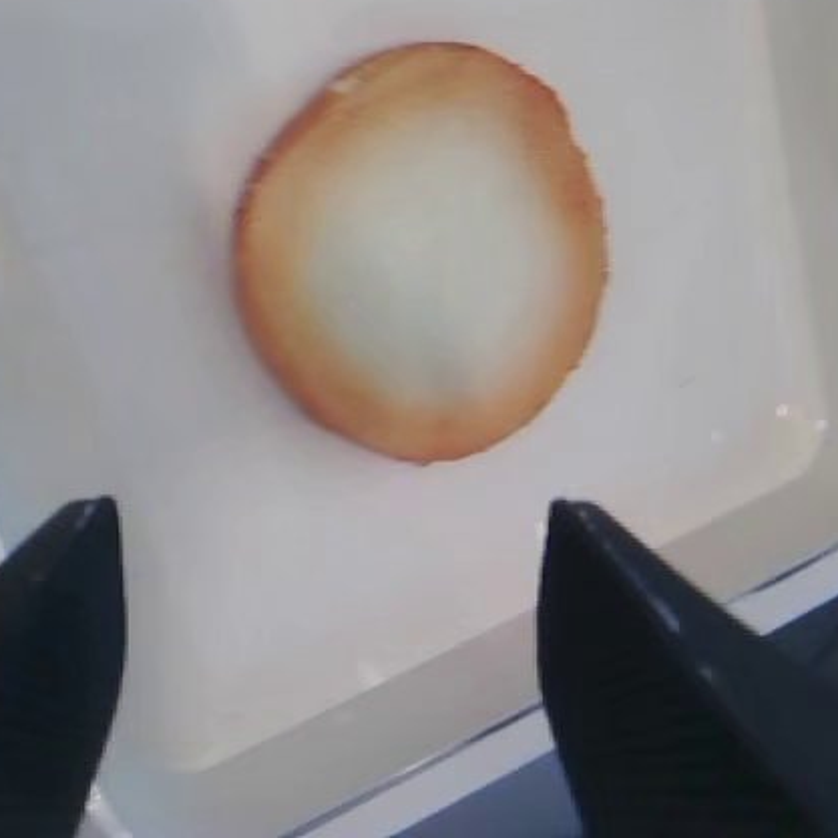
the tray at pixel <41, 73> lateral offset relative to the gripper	0.060 m left.
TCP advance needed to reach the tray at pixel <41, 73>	0.108 m.
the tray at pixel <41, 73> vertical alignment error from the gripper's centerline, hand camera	0.041 m up.
